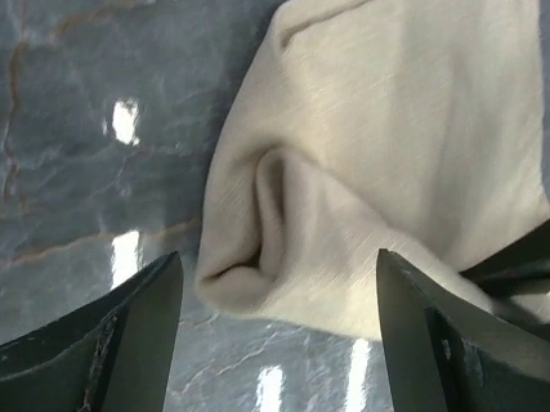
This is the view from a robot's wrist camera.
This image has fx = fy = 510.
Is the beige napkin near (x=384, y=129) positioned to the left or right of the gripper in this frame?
right
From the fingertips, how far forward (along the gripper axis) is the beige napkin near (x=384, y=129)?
approximately 9 centimeters
